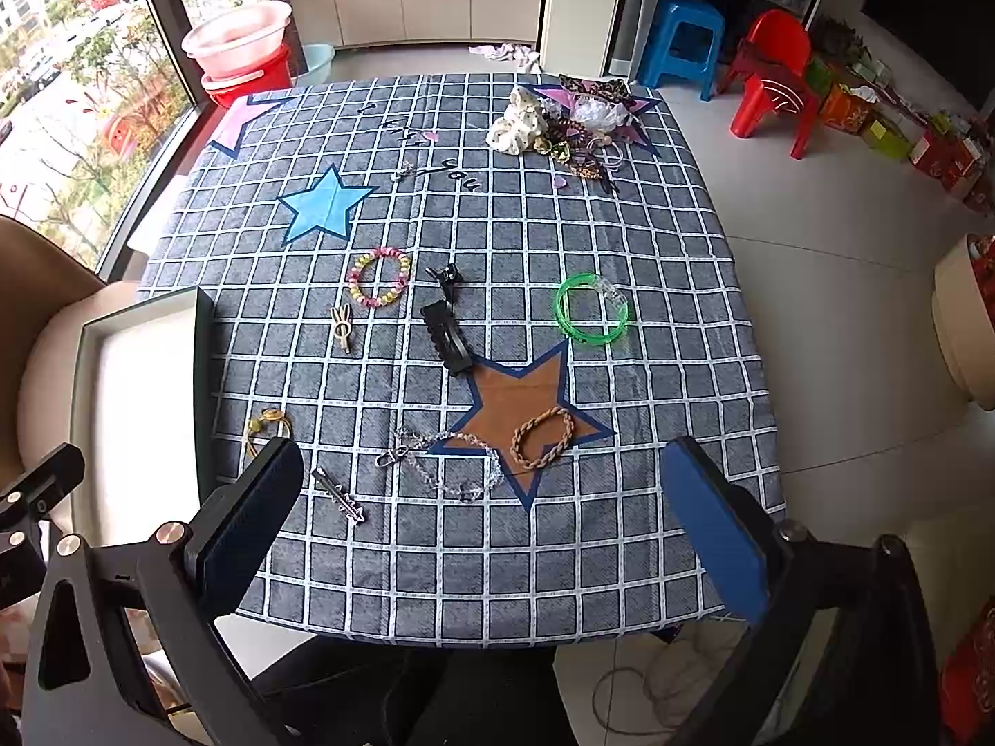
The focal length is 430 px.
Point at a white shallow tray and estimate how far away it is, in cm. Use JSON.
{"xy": [140, 424], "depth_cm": 35.0}
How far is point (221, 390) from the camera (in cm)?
38.0
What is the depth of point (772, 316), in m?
1.056
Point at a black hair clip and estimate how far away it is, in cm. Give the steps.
Pixel: (443, 327)
Edge pixels: (432, 302), (462, 372)
Size in pixels = √((462 - 432)² + (372 - 302)²) = 76 px
True size ≈ 7.7 cm
Distance from the camera = focal length × true size / size in pixels = 430 × 7.7 / 76 = 43.6 cm
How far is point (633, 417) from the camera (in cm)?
37.5
